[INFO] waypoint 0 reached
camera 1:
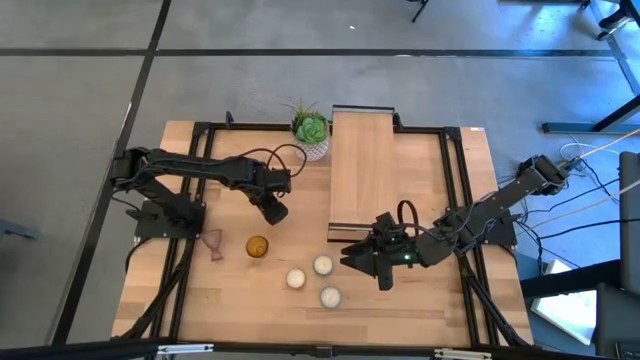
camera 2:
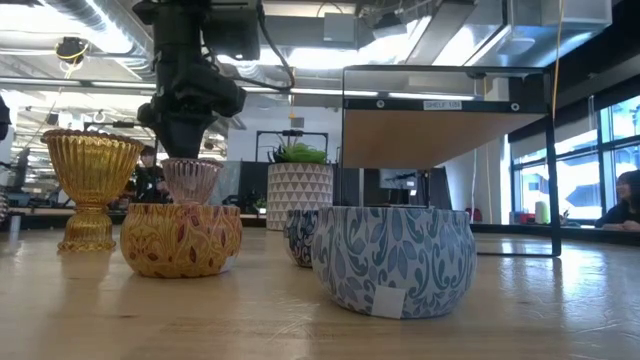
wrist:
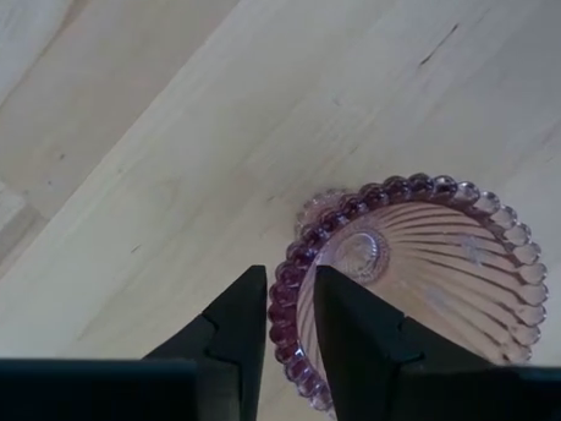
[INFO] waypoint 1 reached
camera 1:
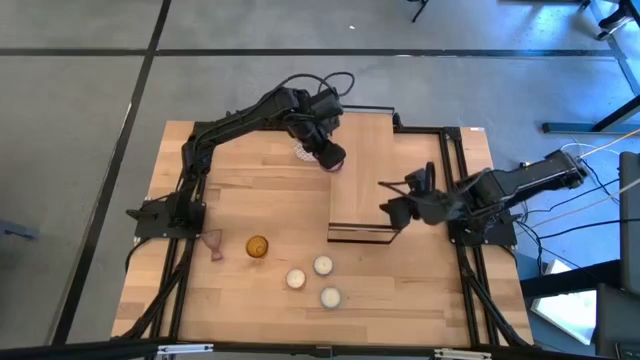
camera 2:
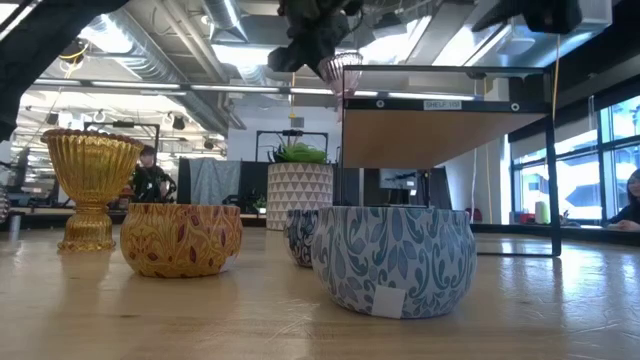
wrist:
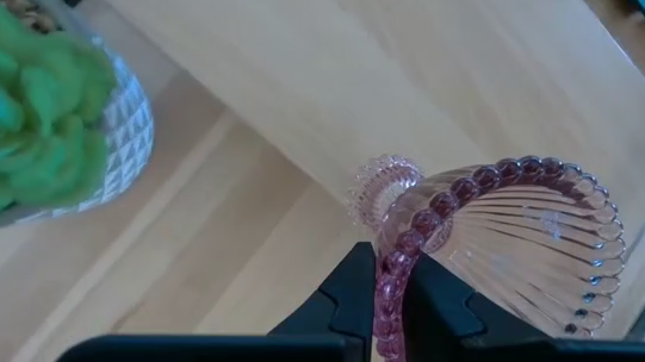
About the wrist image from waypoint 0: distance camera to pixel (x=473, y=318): 11.0cm
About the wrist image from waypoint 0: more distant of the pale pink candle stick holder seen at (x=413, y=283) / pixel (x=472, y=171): pixel (x=472, y=171)
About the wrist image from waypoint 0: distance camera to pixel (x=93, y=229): 17.5cm
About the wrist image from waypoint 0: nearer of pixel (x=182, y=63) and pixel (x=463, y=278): pixel (x=463, y=278)
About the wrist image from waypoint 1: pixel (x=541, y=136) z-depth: 22.5cm
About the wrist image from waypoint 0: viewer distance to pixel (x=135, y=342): 18.7cm
